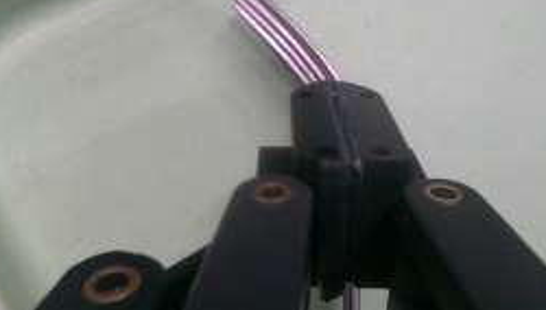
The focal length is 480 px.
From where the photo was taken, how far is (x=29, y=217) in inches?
4.34

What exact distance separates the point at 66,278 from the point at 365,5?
0.106 m

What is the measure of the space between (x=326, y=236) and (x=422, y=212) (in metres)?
0.019

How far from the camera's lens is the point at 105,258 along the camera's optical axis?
6.9cm

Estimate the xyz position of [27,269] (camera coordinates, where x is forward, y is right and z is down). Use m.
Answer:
(0.107, -0.054, 0.025)

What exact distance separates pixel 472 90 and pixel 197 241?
8.7 cm

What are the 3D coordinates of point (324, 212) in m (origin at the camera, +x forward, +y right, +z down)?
(0.083, 0.009, 0.010)

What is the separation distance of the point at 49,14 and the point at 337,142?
8.1cm

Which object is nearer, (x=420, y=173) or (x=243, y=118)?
(x=420, y=173)

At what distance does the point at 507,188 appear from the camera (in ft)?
0.421

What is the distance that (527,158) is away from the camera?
0.131 meters

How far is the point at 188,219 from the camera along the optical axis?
4.54 inches

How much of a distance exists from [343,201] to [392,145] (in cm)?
1.4

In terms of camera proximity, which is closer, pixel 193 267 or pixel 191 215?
pixel 193 267

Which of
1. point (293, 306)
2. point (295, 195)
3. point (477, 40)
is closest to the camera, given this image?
point (293, 306)

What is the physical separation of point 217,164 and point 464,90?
0.239ft

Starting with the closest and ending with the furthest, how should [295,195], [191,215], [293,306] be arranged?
[293,306] < [295,195] < [191,215]

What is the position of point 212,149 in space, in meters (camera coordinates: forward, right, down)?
(0.120, -0.015, -0.001)

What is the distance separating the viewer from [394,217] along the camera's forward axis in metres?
0.083

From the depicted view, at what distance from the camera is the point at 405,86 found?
131 mm

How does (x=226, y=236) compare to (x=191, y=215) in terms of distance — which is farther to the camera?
(x=191, y=215)

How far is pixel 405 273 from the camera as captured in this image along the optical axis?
3.21 inches

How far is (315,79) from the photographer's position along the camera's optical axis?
11.6cm
